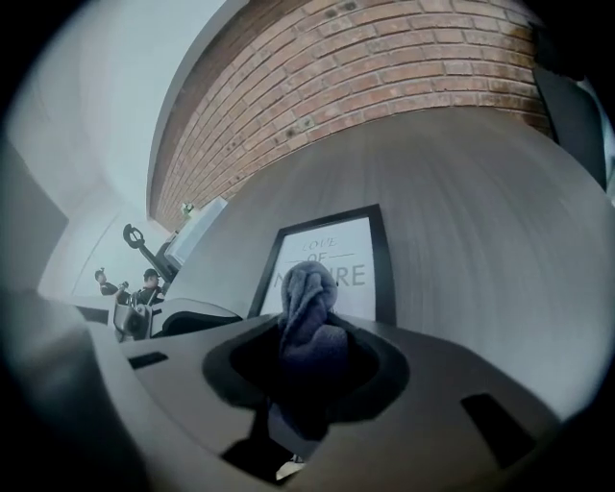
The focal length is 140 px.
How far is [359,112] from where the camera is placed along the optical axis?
0.431 meters

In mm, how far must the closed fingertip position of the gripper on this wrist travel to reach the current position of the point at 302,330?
22

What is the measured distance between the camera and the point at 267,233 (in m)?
0.276

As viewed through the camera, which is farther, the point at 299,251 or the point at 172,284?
the point at 172,284

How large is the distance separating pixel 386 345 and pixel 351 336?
0.024 meters

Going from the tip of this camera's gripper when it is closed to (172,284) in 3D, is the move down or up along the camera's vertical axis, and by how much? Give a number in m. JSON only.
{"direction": "down", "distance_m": 0.106}

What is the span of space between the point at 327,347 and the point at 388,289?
6.9 centimetres

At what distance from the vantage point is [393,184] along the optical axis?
0.189 meters

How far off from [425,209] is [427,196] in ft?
0.079

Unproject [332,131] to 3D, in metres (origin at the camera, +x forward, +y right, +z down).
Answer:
(0.526, 0.114, -0.481)

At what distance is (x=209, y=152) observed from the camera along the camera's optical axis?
30.36 inches

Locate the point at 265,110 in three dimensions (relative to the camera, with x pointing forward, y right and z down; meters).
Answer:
(0.509, -0.181, -0.606)

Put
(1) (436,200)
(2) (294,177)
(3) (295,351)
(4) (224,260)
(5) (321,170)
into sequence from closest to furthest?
(3) (295,351), (1) (436,200), (4) (224,260), (5) (321,170), (2) (294,177)

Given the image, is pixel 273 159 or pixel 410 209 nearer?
pixel 410 209

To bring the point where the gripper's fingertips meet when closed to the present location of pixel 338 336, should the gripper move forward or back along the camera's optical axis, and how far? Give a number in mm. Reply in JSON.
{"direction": "back", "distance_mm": 28}

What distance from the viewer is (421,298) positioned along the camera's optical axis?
0.096 metres

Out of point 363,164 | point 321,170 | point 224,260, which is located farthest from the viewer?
point 321,170

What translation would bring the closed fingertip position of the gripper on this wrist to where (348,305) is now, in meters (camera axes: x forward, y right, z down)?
(0.012, 0.045, 0.002)

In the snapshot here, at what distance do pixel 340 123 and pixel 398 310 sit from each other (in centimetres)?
67.6

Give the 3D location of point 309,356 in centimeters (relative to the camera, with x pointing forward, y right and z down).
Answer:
(7.5, 0.3, 6.9)

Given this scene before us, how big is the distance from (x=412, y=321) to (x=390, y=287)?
3.3cm

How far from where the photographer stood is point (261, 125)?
575 millimetres

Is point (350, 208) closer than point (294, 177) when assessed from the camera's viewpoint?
Yes

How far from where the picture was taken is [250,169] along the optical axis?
81.6 cm

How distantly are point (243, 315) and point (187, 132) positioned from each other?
1192 mm

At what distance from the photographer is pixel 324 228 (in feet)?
0.630

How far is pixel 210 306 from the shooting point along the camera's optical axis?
160mm
